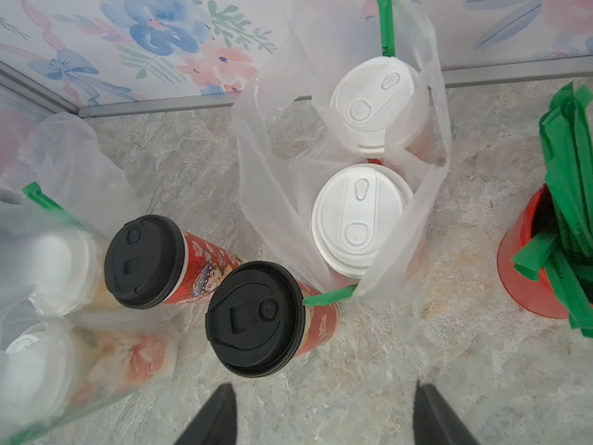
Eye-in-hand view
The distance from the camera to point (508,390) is 13 inches.
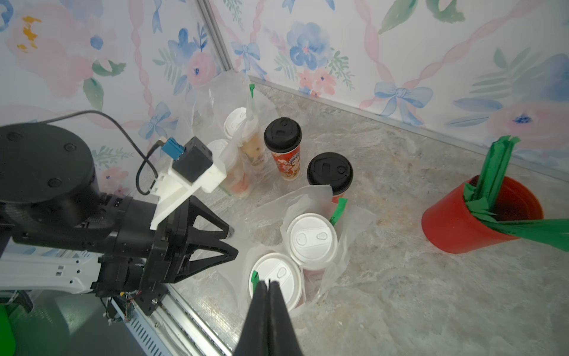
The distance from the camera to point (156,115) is 29 inches.
